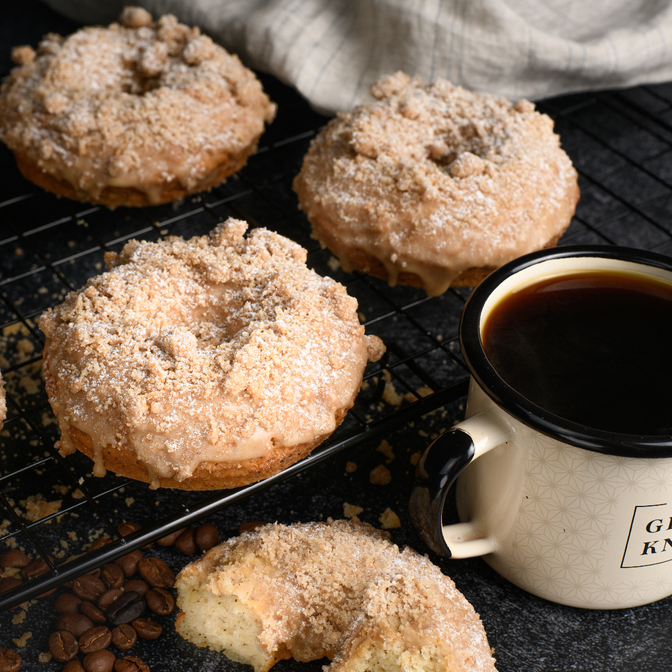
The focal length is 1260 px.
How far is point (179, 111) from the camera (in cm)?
41.2
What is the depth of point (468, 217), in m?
0.371
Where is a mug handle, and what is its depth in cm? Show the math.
Location: (444, 477)
Edges: (434, 549), (476, 414)
Span in pixels = √((476 − 434)² + (549 − 414)²) = 141 px
Physical span ≈ 3.4 cm
Distance = focal length × physical span ÷ span in pixels = 1260 × 3.4 ÷ 141 = 30.4 cm
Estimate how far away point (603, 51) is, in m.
0.465
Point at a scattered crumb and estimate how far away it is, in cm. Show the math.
Location: (39, 507)
Edges: (22, 506), (60, 506)
Span in pixels = 60 − 22 = 38 px
Physical span ≈ 1.1 cm
Distance = focal length × physical span ÷ span in pixels = 1260 × 1.1 ÷ 38 = 36.5 cm
